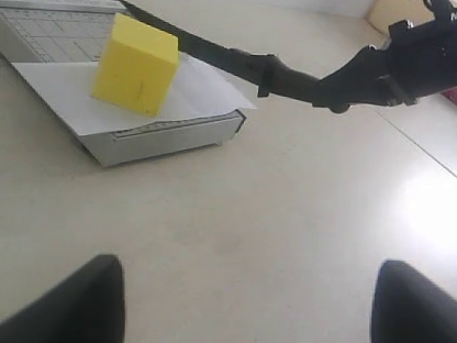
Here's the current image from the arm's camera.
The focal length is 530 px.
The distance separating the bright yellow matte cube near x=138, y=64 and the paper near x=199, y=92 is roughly 118 millimetres.
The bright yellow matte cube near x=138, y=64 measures 61 millimetres across.
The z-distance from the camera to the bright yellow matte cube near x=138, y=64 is 457 millimetres.
